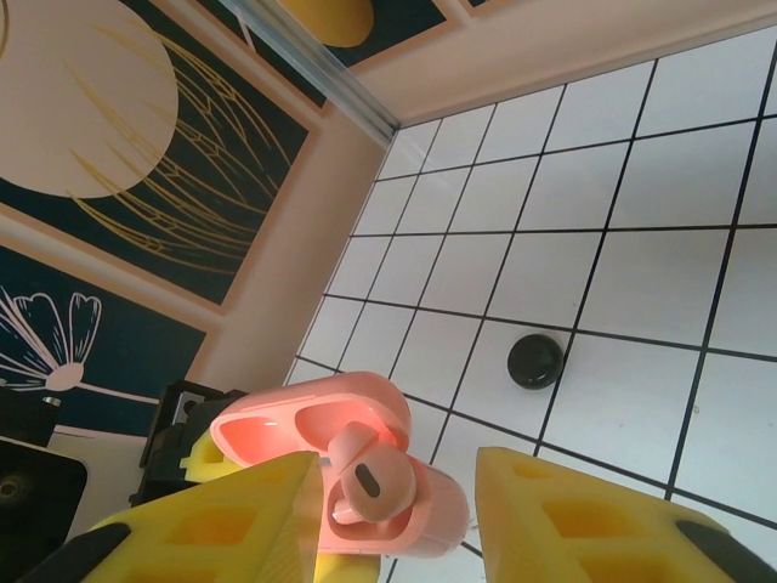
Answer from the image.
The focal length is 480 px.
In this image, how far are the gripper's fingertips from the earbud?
0.5 cm.
